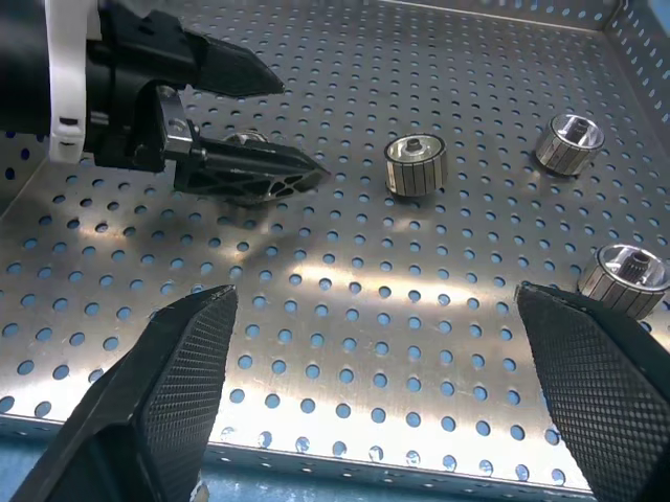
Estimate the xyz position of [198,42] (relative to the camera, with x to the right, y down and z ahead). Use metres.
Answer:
(-0.069, -0.109, 0.216)

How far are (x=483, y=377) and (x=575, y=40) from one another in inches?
14.90

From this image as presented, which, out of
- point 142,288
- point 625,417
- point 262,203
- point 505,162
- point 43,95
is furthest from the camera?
point 505,162

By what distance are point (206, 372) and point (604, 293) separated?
214 mm

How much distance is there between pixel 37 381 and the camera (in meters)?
0.174

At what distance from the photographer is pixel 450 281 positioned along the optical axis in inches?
9.02

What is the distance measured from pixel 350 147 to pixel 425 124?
2.68 inches

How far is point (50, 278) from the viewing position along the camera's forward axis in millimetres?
203

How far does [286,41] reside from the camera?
1.187ft

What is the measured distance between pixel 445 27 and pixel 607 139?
18.6cm

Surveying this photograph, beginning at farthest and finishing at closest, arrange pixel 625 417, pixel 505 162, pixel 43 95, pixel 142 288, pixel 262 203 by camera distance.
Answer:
pixel 505 162 → pixel 262 203 → pixel 142 288 → pixel 43 95 → pixel 625 417

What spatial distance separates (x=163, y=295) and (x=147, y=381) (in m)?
0.152

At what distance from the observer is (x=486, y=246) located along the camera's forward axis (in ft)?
0.815

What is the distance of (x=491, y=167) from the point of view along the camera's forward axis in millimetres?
292

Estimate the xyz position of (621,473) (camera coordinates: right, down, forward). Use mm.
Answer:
(47, 36, 66)

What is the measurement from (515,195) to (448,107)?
9.8cm

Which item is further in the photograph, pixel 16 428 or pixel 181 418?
pixel 16 428

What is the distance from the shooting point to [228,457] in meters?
0.157

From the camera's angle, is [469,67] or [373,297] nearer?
[373,297]

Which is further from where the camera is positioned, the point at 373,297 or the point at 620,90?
the point at 620,90

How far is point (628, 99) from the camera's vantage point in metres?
0.351

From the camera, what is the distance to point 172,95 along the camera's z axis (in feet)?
0.543

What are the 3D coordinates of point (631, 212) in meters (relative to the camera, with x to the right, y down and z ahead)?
(0.203, -0.025, 0.278)
